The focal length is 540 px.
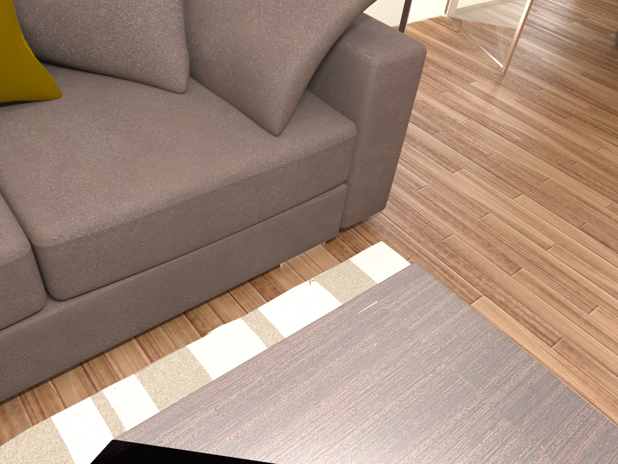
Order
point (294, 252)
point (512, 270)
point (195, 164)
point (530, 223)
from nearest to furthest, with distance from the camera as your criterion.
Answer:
1. point (195, 164)
2. point (294, 252)
3. point (512, 270)
4. point (530, 223)

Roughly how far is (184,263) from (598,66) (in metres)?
3.48

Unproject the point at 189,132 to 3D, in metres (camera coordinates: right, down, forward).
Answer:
(-0.34, -0.29, 1.54)

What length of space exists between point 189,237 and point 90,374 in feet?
1.67

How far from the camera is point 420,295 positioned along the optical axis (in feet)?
3.86

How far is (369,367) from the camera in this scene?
1023 millimetres

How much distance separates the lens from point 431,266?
6.77 feet

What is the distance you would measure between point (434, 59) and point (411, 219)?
1.71 m

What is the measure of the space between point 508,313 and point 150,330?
124cm

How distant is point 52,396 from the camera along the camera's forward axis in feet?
4.93

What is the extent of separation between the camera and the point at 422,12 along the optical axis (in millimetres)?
4164

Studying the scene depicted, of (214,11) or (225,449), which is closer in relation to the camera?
(225,449)

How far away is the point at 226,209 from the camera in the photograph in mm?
1528

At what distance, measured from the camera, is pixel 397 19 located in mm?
2560

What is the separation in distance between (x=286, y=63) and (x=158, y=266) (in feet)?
2.22

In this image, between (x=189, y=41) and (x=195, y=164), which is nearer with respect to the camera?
(x=195, y=164)

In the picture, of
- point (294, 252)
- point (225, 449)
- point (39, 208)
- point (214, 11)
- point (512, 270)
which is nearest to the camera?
point (225, 449)

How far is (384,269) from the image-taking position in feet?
6.63

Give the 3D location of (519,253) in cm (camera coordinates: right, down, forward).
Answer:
(86, 9, 218)

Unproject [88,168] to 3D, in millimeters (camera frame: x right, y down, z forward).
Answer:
(-567, -162, 1376)

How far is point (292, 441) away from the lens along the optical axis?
90cm

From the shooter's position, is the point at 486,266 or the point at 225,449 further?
the point at 486,266

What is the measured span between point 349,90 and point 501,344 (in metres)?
0.97
